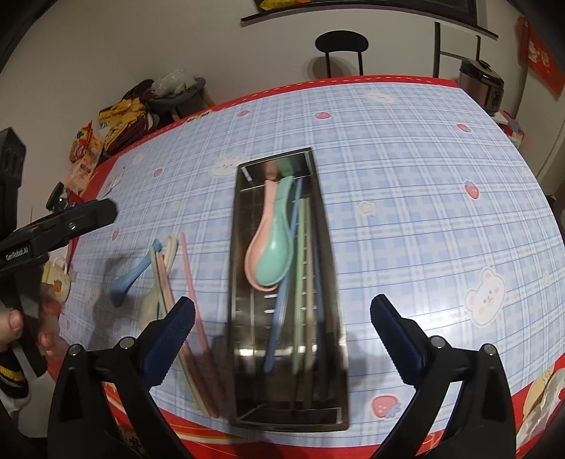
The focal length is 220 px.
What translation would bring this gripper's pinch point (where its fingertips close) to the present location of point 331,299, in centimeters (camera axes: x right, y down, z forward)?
(3.8, 1.4, 3.4)

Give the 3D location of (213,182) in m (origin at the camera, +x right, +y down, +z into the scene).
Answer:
(-0.108, -0.083, 0.326)

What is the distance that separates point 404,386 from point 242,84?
4.535 feet

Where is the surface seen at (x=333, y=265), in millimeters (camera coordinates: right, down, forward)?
(43, 25, 172)

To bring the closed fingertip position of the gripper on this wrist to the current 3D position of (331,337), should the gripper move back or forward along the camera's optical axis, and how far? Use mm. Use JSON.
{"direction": "forward", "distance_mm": 48}

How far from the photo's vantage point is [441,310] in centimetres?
15.9

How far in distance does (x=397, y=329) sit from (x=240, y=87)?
4.425ft

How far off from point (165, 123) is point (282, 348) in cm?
116.5

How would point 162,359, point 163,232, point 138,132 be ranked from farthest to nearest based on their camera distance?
point 138,132 → point 163,232 → point 162,359

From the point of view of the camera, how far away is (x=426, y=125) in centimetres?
27.2

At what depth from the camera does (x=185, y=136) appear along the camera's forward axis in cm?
44.7

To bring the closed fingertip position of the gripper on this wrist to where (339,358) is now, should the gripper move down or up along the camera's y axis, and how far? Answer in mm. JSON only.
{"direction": "down", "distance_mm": 60}

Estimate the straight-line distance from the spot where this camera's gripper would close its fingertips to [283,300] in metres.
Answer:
0.084

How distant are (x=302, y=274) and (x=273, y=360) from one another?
0.298ft

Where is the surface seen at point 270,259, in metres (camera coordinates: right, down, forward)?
(-0.011, 0.024, 0.215)

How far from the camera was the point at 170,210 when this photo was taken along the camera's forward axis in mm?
326

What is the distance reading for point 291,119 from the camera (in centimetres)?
35.8

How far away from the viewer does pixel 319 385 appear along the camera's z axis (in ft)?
0.522

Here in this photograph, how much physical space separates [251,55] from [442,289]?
4.192ft

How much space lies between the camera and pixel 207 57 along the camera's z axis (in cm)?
84.5

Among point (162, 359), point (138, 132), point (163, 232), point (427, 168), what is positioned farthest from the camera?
point (138, 132)

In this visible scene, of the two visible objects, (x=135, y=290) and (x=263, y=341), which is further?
(x=135, y=290)

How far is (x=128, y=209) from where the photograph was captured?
375mm

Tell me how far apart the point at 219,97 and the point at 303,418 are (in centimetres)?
142.5

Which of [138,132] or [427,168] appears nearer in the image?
[427,168]

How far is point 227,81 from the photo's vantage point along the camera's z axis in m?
0.996
